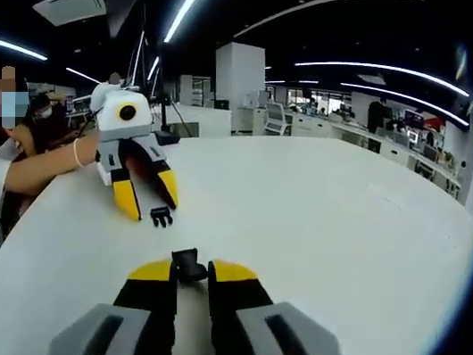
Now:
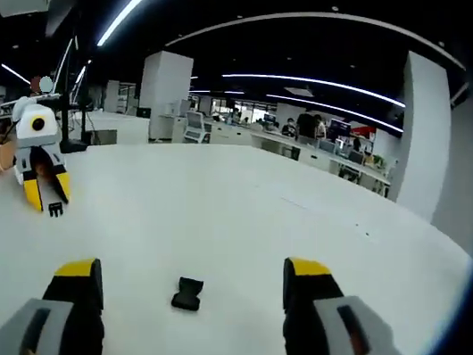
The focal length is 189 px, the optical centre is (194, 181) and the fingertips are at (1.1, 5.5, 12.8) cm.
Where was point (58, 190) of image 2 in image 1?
[161, 192]
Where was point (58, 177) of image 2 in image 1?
[161, 176]
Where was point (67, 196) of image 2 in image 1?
[175, 200]
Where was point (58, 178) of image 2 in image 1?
[161, 178]
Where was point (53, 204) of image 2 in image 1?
[157, 210]
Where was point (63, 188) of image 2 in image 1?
[169, 190]
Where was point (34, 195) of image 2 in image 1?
[128, 200]
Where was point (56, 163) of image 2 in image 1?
[155, 159]
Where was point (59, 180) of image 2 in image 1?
[162, 180]
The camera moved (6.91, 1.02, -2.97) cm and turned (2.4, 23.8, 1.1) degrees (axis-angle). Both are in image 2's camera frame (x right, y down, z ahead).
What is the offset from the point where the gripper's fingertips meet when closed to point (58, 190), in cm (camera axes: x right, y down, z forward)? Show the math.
Same point in image 1: (161, 192)
Lens distortion: too large to triangulate
Estimated depth: about 24.6 cm
Right of the camera: about -21.9 cm
Down from the camera: about 1.5 cm
Offset = (right, down, depth) - fingertips = (-21.9, 1.5, 24.6) - (1.1, 5.5, 12.8) = (-23.0, -4.0, 11.8) cm
Is that point where the fingertips would close? no
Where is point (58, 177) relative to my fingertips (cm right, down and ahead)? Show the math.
Same point in image 1: (161, 176)
Lens distortion: too large to triangulate
Estimated depth: about 22.3 cm
Right of the camera: about -19.8 cm
Down from the camera: about -0.6 cm
Offset = (right, down, depth) - fingertips = (-19.8, -0.6, 22.3) - (1.1, 5.5, 12.8) = (-20.9, -6.1, 9.5) cm
Is that point where the fingertips would close? no
